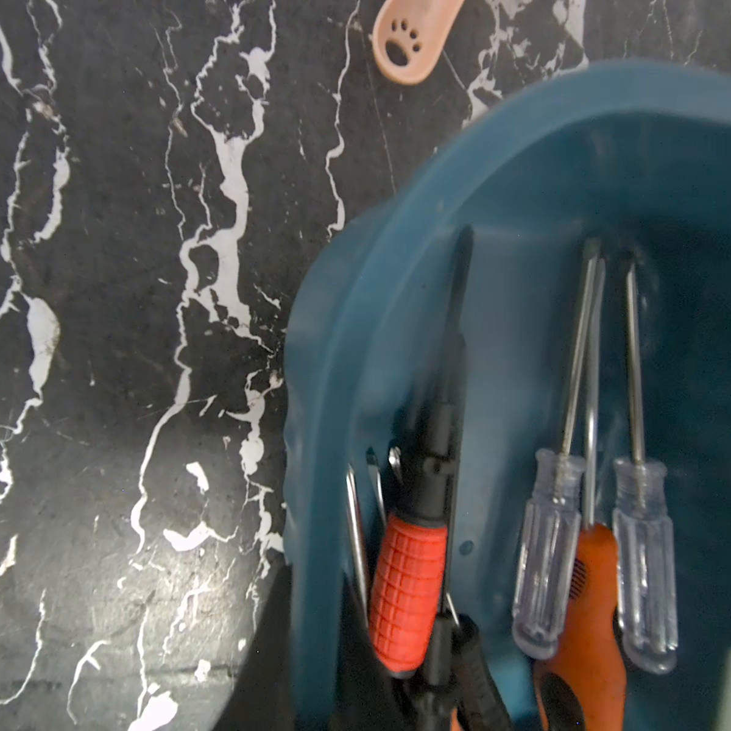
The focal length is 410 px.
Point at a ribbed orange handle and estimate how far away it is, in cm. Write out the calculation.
Position in the image: (410, 569)
Edges: (372, 591), (437, 603)
Apparent size = sqrt((437 - 372)**2 + (603 - 591)**2) = 66 px
Real size ~ 1.8 cm
Distance = focal length * real size / apparent size = 410 * 1.8 / 66 = 11.2 cm
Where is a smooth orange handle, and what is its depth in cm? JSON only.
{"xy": [585, 668], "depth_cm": 13.7}
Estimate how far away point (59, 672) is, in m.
0.135
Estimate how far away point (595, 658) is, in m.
0.137
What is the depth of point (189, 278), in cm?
13.7
